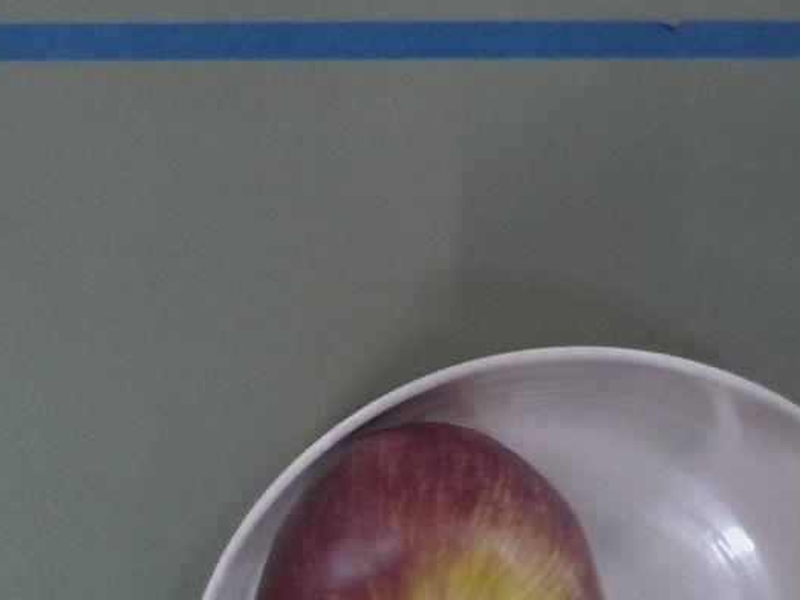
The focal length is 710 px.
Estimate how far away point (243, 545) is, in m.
0.174
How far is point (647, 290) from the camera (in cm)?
19.8
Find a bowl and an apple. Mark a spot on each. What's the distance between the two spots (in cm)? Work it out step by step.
Bowl: at (707, 489), depth ≈ 19.0 cm
Apple: at (422, 511), depth ≈ 14.4 cm
Offset across the image ≈ 8.0 cm
Depth offset = 19.0 - 14.4 = 4.6 cm
Straight-line distance = √(offset across the image² + depth offset²) = √(8.0² + 4.6²) = 9.2 cm
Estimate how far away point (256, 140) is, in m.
0.196
